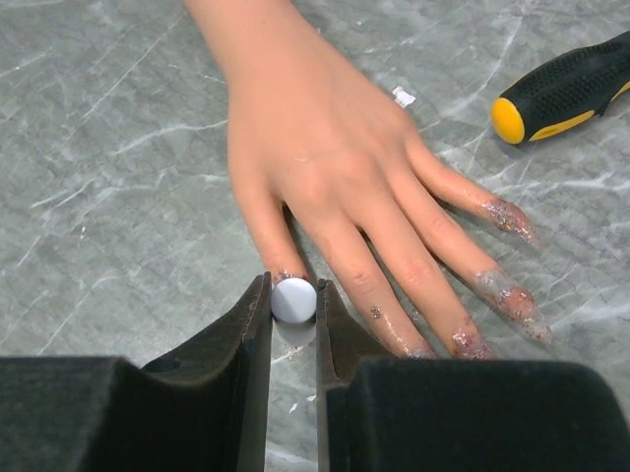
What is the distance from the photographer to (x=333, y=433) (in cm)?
5.3

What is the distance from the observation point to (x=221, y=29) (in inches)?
7.86

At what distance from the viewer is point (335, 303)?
4.53 inches

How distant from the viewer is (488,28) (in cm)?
21.4

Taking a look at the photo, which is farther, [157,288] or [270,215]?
[157,288]

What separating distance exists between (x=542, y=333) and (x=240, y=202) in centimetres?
14.0

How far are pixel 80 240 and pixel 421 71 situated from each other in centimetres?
20.1

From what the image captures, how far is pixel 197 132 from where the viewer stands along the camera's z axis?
0.231 meters

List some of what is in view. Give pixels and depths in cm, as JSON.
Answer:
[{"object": "small round brush cap", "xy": [293, 299], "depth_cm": 13.7}, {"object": "screwdriver", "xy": [597, 69], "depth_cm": 16.9}, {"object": "table", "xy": [35, 147], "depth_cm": 25.0}, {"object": "nails", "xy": [506, 218], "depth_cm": 17.3}]

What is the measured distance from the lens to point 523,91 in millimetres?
174

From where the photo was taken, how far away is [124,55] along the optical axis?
0.834 ft

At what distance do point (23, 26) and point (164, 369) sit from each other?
31.0cm

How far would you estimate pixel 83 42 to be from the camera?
0.263m

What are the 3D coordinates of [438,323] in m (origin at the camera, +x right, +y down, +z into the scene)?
(0.049, 0.034, 0.169)

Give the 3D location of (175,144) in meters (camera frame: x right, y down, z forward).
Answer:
(-0.076, -0.050, 0.232)

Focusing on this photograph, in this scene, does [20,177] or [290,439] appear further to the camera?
[20,177]

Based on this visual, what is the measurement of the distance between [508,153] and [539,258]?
50mm

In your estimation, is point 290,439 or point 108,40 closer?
point 290,439
